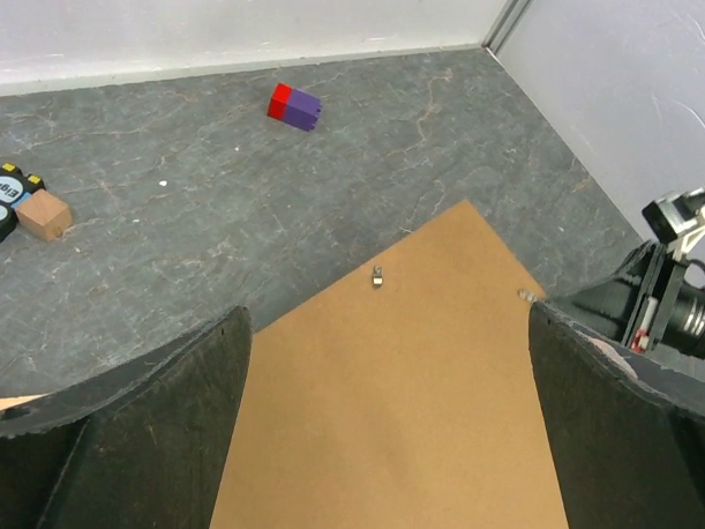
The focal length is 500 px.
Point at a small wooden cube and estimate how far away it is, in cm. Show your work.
Location: (42, 210)
Edge pixels: (29, 230), (59, 200)
Size in the image = √((59 − 29)² + (230 − 200)²) = 42 px
Actual size ≈ 3.7 cm
Distance from the camera = focal length × actual size ÷ size in the image = 500 × 3.7 ÷ 42 = 44.0 cm
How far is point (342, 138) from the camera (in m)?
0.67
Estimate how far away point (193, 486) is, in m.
0.10
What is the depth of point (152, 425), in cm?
8.7
